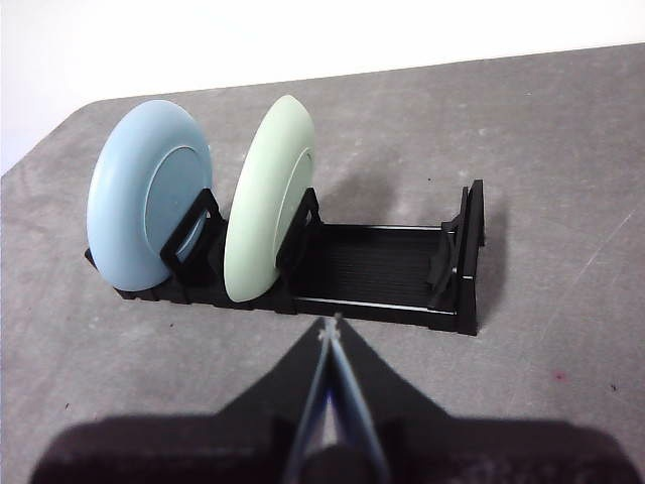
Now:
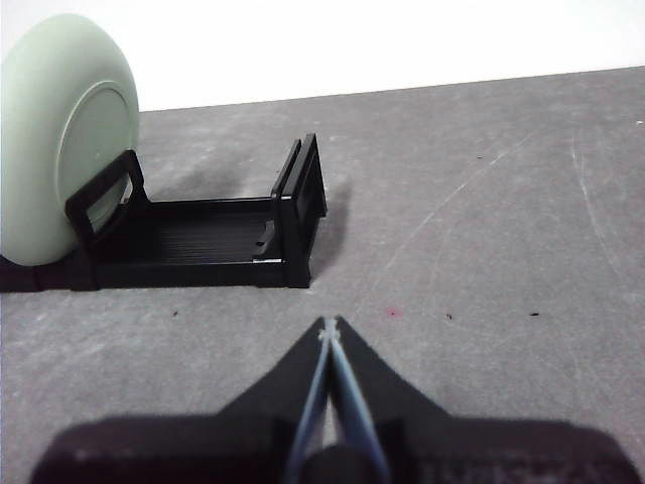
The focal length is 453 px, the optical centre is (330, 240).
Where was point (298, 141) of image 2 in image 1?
[467, 190]
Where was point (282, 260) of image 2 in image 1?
[455, 314]
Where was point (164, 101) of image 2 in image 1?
[304, 71]
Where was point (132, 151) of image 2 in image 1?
[311, 188]
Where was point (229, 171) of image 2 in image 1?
[381, 176]
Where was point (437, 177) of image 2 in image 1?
[602, 201]
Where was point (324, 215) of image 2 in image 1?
[482, 244]
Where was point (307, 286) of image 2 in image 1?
[475, 334]
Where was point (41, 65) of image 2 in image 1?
[267, 175]
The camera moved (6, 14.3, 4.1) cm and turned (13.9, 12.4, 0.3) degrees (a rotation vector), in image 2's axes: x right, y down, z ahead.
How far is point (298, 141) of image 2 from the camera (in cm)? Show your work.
Match in image 1: (467, 190)
Lens distortion: small
Corrected for the turn = (467, 190) rotated by (-13.9, -12.4, -0.3) degrees = (365, 300)
Parallax in y = 300 - 141 = 159 px
Pixels from centre = 300 - 240 = 60 px
Depth = (focal length * move down - pixels from centre * move ahead) / parallax = (453 * 14.3 - 60 * 4.1) / 159 = (6477.9 - 246) / 159 = 6231.9 / 159 = 39.2 cm
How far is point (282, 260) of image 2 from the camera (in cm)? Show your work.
Match in image 1: (455, 314)
Lens distortion: small
Corrected for the turn = (455, 314) rotated by (-13.9, -12.4, -0.3) degrees = (359, 429)
Parallax in y = 429 - 260 = 169 px
Pixels from centre = 429 - 240 = 189 px
Depth = (focal length * move down - pixels from centre * move ahead) / parallax = (453 * 14.3 - 189 * 4.1) / 169 = (6477.9 - 774.9) / 169 = 5703 / 169 = 33.7 cm
